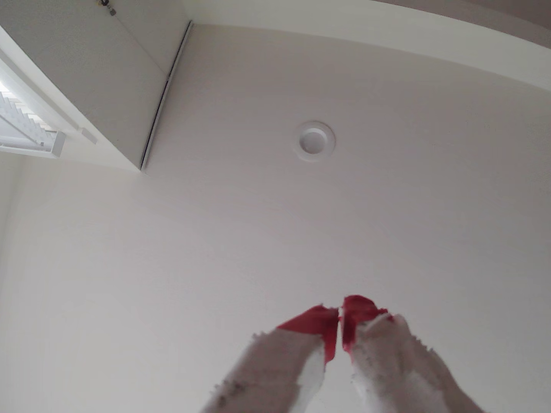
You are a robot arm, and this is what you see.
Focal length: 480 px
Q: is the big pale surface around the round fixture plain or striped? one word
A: plain
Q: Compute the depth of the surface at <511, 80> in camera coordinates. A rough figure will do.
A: about 65 centimetres
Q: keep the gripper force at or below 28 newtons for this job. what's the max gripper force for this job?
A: 28 newtons
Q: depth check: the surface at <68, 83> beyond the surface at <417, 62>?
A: no
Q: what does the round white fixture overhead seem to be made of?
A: it looks like white plastic or painted metal.
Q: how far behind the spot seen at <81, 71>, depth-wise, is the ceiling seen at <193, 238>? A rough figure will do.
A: about 16 centimetres
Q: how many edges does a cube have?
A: a cube has twelve edges.
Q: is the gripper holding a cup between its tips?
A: no, there's no cup between the tips.
